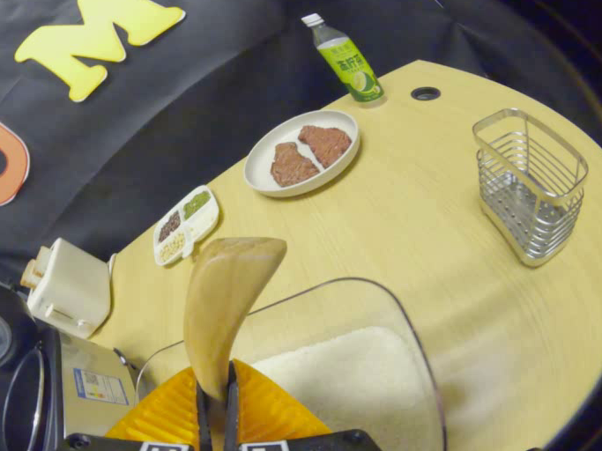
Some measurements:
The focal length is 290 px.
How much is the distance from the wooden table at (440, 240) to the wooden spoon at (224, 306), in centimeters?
24.1cm.
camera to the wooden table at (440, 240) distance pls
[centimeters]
26.3cm.
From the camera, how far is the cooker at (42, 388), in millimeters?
133mm.
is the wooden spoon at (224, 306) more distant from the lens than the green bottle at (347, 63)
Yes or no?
No.
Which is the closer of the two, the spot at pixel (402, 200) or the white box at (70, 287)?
The spot at pixel (402, 200).
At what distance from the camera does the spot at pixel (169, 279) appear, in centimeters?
43.4cm.
